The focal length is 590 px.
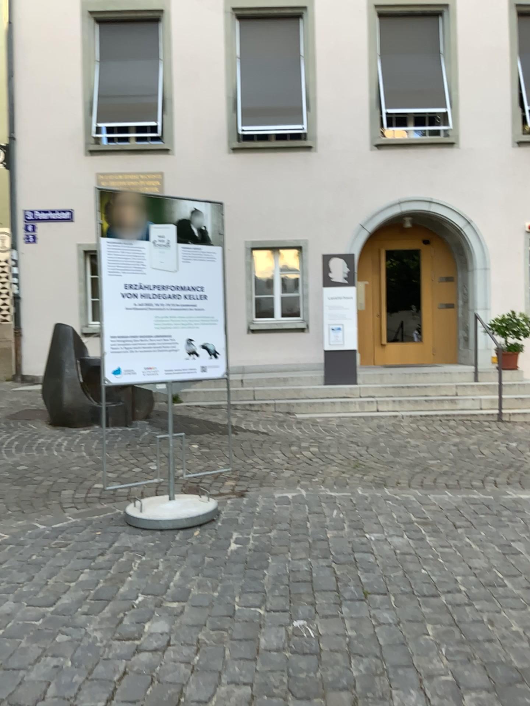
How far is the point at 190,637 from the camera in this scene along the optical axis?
243 centimetres

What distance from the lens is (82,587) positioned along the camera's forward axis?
2891 mm

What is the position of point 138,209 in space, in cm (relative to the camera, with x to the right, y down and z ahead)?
(-86, -93, 402)

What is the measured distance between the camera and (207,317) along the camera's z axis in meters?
4.25

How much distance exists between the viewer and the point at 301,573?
3086 millimetres

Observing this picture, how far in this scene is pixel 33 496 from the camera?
4.43 meters

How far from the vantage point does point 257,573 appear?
3.09 m

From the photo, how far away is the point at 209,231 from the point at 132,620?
2.63 metres

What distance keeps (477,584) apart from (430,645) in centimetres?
73

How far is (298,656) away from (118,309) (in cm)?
245

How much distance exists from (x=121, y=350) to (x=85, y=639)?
194cm

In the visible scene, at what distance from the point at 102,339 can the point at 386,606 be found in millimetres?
2387

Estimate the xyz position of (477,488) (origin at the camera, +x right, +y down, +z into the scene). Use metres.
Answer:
(1.78, 1.19, 4.90)

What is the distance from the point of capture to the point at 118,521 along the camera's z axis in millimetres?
3883

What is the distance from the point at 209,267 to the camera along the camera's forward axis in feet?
13.9

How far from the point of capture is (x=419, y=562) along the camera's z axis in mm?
3256

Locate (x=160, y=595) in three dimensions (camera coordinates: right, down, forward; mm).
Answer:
(-494, 1195, 2812)
